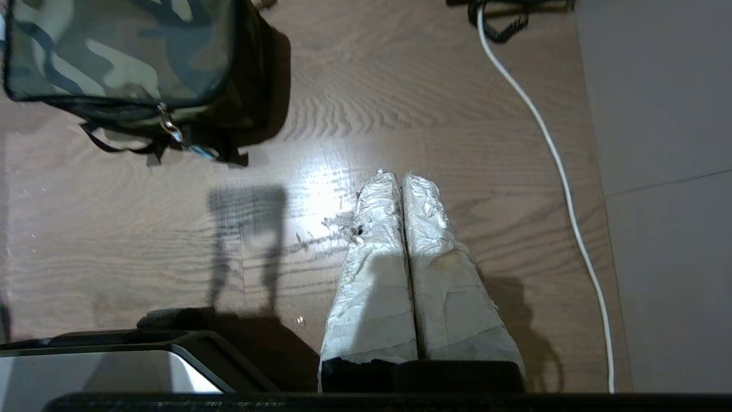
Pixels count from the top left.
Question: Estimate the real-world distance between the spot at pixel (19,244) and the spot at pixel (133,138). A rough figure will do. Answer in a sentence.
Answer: The spot at pixel (19,244) and the spot at pixel (133,138) are 0.27 m apart.

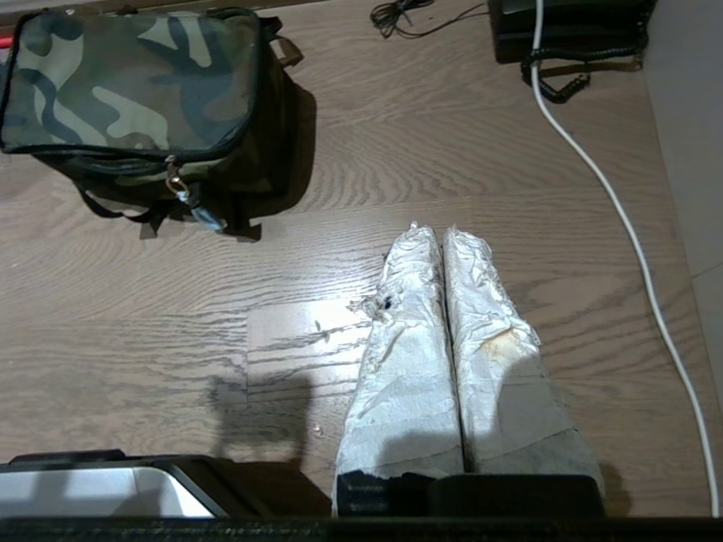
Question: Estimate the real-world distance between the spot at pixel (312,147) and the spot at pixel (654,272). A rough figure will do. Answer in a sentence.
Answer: The spot at pixel (312,147) and the spot at pixel (654,272) are 0.51 m apart.

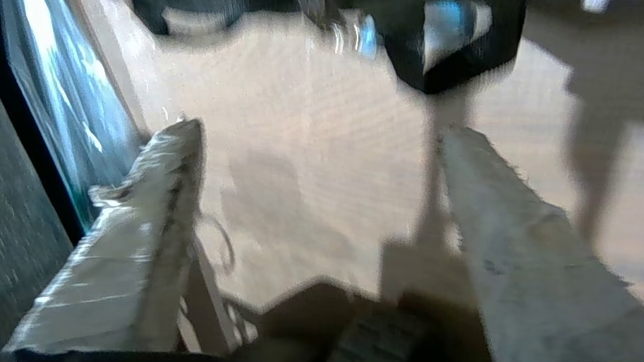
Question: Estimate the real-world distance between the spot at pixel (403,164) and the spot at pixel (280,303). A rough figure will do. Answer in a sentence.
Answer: The spot at pixel (403,164) and the spot at pixel (280,303) are 0.29 m apart.

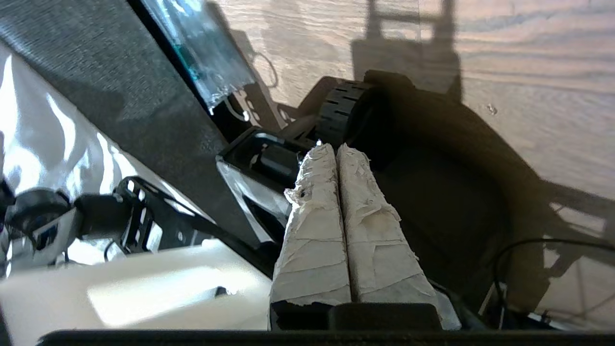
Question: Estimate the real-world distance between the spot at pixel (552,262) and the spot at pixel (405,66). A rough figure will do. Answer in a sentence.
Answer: The spot at pixel (552,262) and the spot at pixel (405,66) are 0.47 m apart.

